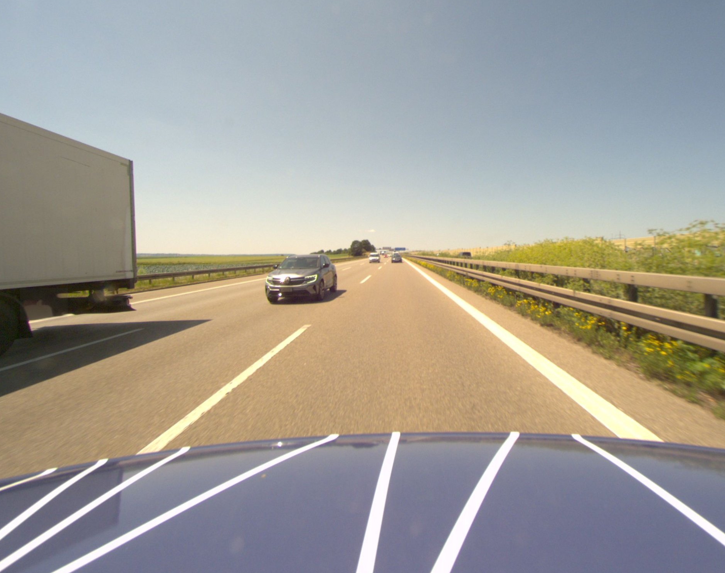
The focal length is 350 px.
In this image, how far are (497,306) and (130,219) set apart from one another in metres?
9.74

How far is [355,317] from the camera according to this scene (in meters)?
9.51

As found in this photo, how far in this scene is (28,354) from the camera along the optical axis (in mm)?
7349

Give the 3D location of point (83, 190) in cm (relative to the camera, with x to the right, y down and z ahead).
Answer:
(-565, -202, 774)

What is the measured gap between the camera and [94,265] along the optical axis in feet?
26.4

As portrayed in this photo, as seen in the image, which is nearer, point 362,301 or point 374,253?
point 362,301

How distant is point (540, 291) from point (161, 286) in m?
19.7

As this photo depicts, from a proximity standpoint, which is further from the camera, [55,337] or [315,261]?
[315,261]

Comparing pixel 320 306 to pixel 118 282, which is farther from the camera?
pixel 320 306

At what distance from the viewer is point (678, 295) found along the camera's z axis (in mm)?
3857

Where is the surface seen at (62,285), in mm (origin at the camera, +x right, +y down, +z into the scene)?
(-5629, -56, 7347)

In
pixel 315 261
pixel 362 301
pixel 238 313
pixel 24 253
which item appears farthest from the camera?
pixel 315 261

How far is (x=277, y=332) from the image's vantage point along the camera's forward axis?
8.09m

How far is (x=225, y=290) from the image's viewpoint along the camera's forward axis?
61.7 ft

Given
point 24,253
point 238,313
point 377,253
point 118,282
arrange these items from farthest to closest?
point 377,253, point 238,313, point 118,282, point 24,253

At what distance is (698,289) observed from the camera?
4.34 m

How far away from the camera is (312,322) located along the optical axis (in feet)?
30.2

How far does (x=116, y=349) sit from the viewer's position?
7354 millimetres

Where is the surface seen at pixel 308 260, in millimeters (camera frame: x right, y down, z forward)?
(-1882, -1003, 13366)

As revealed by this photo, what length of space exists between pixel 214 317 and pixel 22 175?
5.11 m

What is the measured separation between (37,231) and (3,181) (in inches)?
37.3

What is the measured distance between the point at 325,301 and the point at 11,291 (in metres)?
7.90

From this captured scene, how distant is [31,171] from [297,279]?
257 inches
